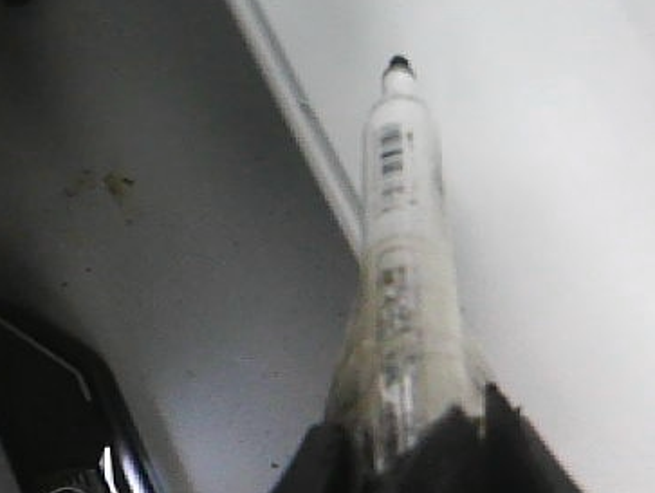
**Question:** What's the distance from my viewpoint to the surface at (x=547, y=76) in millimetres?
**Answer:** Around 317 millimetres

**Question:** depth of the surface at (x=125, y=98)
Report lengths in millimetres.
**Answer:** Around 1126 millimetres

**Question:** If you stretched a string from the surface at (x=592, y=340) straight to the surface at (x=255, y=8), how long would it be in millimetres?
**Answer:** Around 226 millimetres

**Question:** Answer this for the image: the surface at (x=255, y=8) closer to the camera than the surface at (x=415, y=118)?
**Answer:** No

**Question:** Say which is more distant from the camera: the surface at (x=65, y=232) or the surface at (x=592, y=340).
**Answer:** The surface at (x=65, y=232)

